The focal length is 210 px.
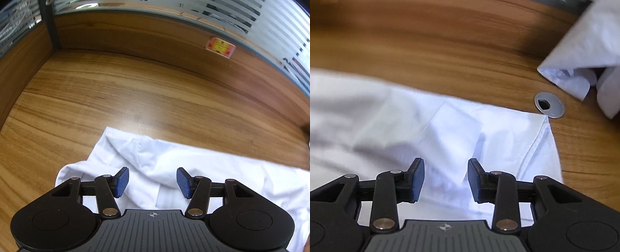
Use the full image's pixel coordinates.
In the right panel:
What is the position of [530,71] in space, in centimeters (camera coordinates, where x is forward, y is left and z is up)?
(40.2, -13.4, 10.7)

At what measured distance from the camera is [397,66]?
0.373 meters

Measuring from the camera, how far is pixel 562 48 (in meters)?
0.331

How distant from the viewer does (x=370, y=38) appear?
0.440 meters

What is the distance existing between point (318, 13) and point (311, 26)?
0.059 m

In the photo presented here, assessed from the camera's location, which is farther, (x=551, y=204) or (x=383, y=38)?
(x=383, y=38)

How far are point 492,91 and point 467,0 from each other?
0.208 meters

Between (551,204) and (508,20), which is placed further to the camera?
(508,20)

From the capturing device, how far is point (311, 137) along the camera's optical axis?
0.798 ft

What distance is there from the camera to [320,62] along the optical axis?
0.376 metres

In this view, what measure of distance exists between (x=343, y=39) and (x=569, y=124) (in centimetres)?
54.1

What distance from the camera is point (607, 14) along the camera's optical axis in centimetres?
23.5

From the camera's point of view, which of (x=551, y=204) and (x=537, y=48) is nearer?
(x=551, y=204)

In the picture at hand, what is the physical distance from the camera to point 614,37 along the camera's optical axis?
24.4cm

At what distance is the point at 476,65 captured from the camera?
39.4 centimetres

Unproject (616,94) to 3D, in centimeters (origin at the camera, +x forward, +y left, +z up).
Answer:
(31.2, -28.1, 5.3)

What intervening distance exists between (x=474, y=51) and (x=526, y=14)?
14.0 cm
